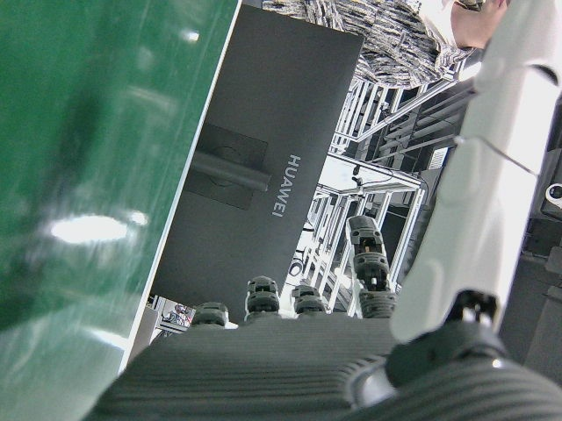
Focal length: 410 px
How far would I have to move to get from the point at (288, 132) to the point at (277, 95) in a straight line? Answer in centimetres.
6.3 cm.
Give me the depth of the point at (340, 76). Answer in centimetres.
66.5 cm.
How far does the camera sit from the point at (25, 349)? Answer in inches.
4.6 in.
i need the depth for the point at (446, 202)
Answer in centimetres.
8.0 cm.
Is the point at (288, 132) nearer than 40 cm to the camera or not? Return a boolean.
False
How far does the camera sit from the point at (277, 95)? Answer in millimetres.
673 mm.
